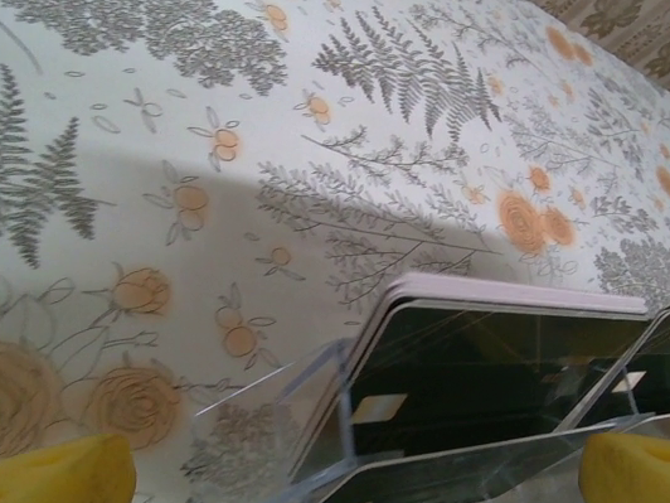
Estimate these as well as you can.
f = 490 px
Input: Can you tell how far the spot at pixel x=542, y=354 is from the camera (centimetres)?
Output: 11.3
Input: Can you tell how far the spot at pixel x=13, y=407 is from the camera (centimetres)?
Output: 14.5
Input: Can you tell how far the spot at pixel x=181, y=296 is from the camera (centimetres)?
Output: 18.3
Input: Can you tell how far the spot at pixel x=219, y=257 is from the camera (centimetres)?
Output: 19.7
